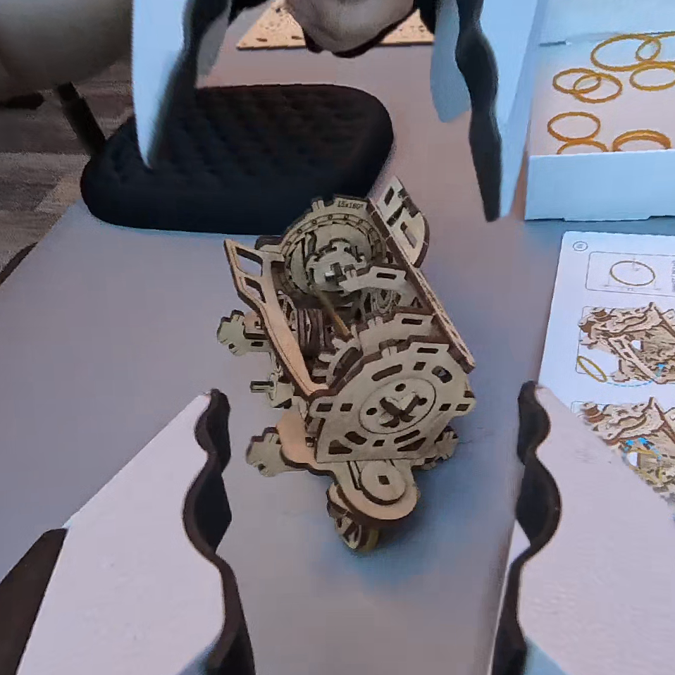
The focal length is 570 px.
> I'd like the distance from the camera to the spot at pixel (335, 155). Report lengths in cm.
Its depth is about 32.8 cm.
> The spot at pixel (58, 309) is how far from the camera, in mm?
It's about 319 mm away.
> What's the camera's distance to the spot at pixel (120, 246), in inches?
Close to 13.7 in.
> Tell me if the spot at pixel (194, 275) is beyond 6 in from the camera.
yes
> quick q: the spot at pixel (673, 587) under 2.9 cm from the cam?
no
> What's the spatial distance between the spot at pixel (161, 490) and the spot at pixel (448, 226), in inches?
It comes to 9.2 in.
